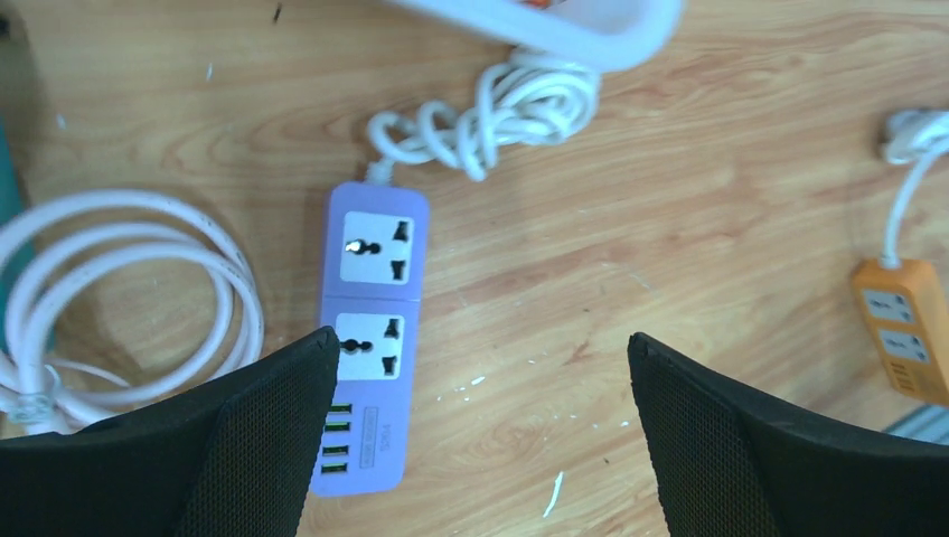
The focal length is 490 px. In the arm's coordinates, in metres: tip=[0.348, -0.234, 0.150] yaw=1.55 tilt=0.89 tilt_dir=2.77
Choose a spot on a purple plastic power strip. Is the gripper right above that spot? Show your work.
Purple plastic power strip: at (364, 448)
Going straight down, the gripper lands at: (402, 297)
Error right in the picture ≈ -0.019 m
Error up in the picture ≈ -0.078 m
Picture right, in the arm's axes = (cos(yaw), sin(yaw)) = (cos(1.55), sin(1.55)) = (0.021, 1.000)
Picture up, in the arm's axes = (-sin(yaw), cos(yaw)) = (-1.000, 0.021)
Move = error right × picture right + error up × picture up = -0.019 × (0.021, 1.000) + (-0.078) × (-1.000, 0.021) = (0.078, -0.021) m
Goal = tip + move = (0.348, -0.234) + (0.078, -0.021) = (0.426, -0.255) m
Distance to move = √(0.078² + (-0.021)²) = 0.081 m
Lined up (within 0.02 m)? 0.081 ≥ 0.02, so no
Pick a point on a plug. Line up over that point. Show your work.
Plug: at (898, 293)
Going straight down, the gripper lands at: (402, 297)
Error right in the picture ≈ 0.423 m
Error up in the picture ≈ -0.008 m
Picture right, in the arm's axes = (cos(yaw), sin(yaw)) = (cos(1.55), sin(1.55)) = (0.021, 1.000)
Picture up, in the arm's axes = (-sin(yaw), cos(yaw)) = (-1.000, 0.021)
Move = error right × picture right + error up × picture up = 0.423 × (0.021, 1.000) + (-0.008) × (-1.000, 0.021) = (0.017, 0.423) m
Goal = tip + move = (0.348, -0.234) + (0.017, 0.423) = (0.365, 0.189) m
Distance to move = √(0.017² + 0.423²) = 0.423 m
Lined up to begin with (within 0.02 m)? 0.423 ≥ 0.02, so no
